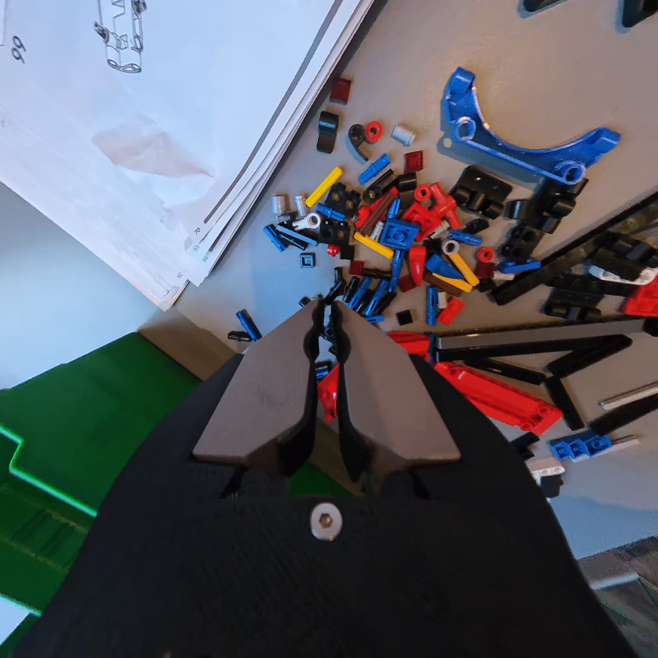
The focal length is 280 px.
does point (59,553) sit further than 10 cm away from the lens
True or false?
true

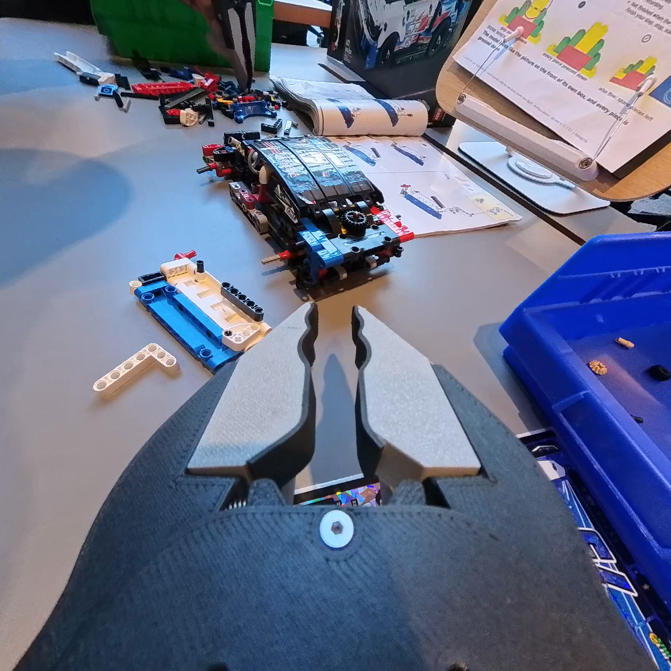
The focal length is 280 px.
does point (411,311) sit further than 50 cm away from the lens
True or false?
false

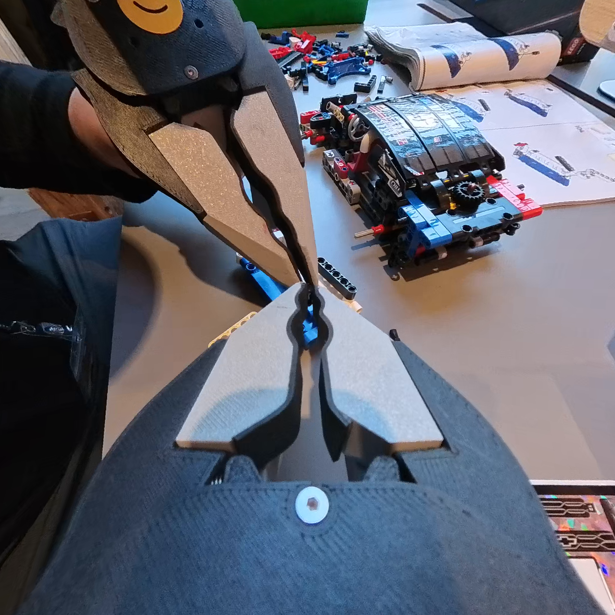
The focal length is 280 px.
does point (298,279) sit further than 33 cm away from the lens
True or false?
false

